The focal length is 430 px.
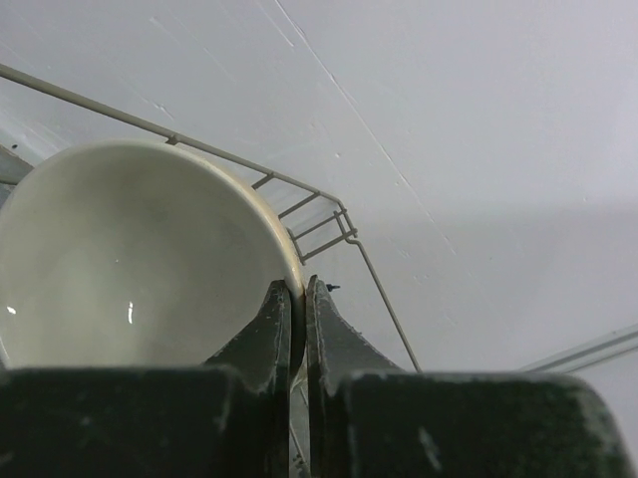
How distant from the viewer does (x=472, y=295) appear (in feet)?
2.012

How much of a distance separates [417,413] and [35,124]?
0.436 metres

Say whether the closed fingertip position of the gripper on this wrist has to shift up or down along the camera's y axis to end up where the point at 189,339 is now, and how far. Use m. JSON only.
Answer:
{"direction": "down", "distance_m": 0.025}

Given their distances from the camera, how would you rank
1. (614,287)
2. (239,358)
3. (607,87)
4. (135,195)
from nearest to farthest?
(239,358)
(135,195)
(607,87)
(614,287)

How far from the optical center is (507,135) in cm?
43.9

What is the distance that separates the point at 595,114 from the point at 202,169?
43.6 cm

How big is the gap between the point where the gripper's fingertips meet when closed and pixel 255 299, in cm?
2.7

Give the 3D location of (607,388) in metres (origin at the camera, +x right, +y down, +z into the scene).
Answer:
(0.465, 0.242, 0.704)

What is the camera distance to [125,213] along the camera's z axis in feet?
0.550

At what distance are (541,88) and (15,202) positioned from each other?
1.405 feet

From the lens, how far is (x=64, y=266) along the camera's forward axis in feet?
0.546

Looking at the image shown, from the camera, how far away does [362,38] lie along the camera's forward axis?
1.159ft

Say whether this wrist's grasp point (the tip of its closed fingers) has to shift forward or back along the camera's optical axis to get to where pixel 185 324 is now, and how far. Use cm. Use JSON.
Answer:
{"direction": "forward", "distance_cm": 3.1}

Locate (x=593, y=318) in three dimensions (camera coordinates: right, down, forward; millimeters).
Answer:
(430, 124, 685)

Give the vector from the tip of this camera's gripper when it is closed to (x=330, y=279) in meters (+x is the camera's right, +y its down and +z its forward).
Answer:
(0.021, 0.035, 0.409)

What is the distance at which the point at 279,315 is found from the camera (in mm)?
108

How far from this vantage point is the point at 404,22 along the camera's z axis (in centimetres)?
34.9

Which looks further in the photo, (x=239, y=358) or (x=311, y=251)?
(x=311, y=251)

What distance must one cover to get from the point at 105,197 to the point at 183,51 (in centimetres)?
22.7

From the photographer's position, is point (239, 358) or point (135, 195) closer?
point (239, 358)

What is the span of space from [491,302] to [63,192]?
1.950 ft

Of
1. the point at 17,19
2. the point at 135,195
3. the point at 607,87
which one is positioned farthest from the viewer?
the point at 607,87

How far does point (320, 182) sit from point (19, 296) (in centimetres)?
32.6

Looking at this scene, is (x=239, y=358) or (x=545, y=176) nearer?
(x=239, y=358)

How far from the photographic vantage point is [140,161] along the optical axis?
15.2 cm

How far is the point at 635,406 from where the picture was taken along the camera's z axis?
0.672 meters

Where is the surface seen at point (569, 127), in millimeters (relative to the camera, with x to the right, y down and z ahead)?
(253, -112, 441)
